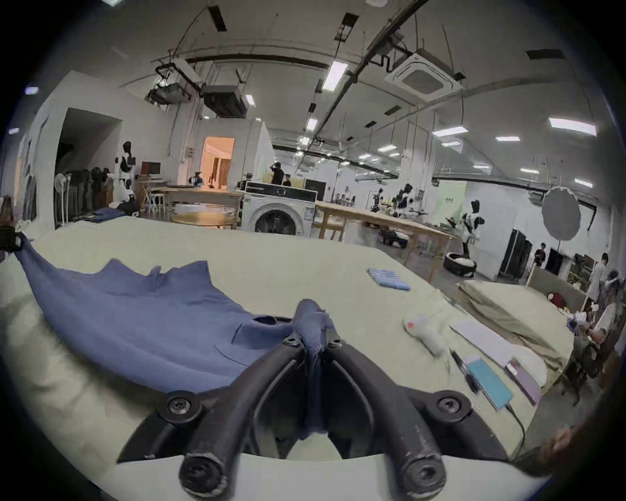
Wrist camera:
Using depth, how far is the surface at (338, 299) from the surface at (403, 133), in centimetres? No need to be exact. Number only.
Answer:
817
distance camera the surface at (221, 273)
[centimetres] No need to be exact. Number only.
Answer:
48
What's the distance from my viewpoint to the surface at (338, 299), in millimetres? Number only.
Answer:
471
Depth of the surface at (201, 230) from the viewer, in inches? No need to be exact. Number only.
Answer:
34
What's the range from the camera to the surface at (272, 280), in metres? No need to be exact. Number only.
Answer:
0.50
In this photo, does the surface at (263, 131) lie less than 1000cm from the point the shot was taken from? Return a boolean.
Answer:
true
